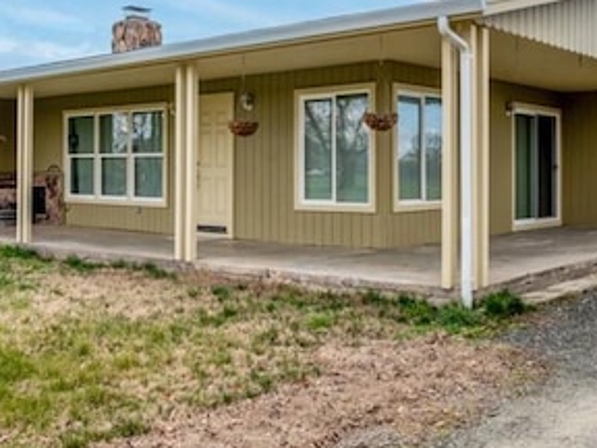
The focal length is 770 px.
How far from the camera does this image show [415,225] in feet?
31.3

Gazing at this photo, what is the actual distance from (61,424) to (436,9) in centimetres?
400

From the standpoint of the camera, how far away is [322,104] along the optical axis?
383 inches

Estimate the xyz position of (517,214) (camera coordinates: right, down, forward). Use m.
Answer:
(3.32, -0.14, 11.42)

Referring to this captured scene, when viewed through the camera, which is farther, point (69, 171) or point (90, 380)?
point (69, 171)

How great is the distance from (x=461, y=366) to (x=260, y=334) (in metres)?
1.53

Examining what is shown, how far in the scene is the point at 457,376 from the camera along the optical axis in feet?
15.0

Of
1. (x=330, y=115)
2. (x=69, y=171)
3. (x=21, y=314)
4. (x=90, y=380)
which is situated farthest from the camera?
(x=69, y=171)

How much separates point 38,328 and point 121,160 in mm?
7167

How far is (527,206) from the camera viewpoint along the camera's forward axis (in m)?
11.7

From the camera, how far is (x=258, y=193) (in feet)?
34.9

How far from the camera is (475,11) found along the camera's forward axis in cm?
581

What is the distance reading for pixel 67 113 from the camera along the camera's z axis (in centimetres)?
1366

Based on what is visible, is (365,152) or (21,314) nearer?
(21,314)

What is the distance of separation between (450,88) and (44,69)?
6130 mm

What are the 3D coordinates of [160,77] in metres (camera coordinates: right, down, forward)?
(-1.90, -2.05, 10.94)

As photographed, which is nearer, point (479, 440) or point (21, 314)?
point (479, 440)

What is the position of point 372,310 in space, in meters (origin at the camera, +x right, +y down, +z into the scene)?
(0.61, 0.70, 6.34)

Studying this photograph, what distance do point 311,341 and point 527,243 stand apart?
5.20 m

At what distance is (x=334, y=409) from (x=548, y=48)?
17.2 ft

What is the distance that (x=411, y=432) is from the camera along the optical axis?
3719mm

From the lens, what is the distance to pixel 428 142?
31.1ft

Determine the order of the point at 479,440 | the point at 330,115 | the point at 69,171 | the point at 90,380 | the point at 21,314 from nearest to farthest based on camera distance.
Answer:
the point at 479,440
the point at 90,380
the point at 21,314
the point at 330,115
the point at 69,171
